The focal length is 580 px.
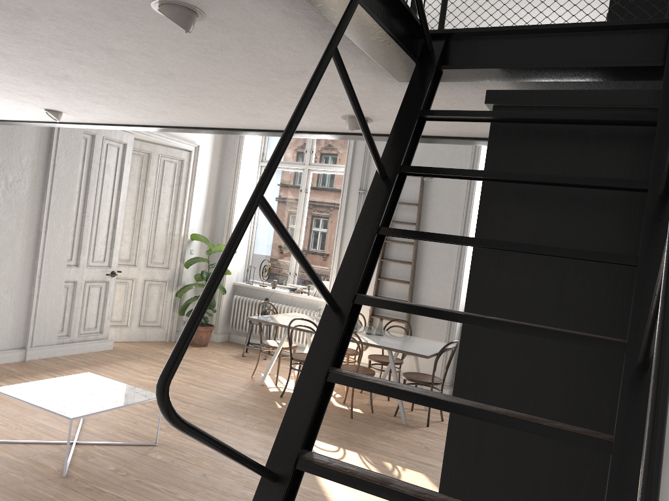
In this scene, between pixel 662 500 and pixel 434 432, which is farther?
pixel 434 432

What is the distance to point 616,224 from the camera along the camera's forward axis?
1.86 m

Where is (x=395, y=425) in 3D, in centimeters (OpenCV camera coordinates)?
(62, 174, 593)

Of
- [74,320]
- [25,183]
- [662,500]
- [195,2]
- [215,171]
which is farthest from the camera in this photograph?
[215,171]

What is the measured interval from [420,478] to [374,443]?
757 mm

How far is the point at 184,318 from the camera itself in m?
8.77

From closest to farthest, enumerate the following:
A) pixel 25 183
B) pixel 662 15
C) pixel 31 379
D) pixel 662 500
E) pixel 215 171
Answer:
pixel 662 500
pixel 662 15
pixel 31 379
pixel 25 183
pixel 215 171

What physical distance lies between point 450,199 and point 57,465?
5.29 meters

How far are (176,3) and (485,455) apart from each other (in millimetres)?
1835

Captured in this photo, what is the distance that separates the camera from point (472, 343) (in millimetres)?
2049

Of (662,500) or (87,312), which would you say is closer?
(662,500)

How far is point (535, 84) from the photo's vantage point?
220 centimetres

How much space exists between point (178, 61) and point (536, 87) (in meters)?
1.51

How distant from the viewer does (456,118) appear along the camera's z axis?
2.00 meters

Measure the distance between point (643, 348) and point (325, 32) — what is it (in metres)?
1.38

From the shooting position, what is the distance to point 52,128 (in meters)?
6.40

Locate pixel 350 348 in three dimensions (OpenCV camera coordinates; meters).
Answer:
(0.21, 1.20, 7.43)

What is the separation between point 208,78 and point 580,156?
174 cm

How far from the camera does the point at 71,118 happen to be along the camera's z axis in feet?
15.0

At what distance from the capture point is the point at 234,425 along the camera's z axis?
525cm

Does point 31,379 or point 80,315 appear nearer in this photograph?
point 31,379

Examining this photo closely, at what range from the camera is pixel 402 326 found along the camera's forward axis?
7.62 m

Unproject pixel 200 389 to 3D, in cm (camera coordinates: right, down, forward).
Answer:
(-145, 145, 625)
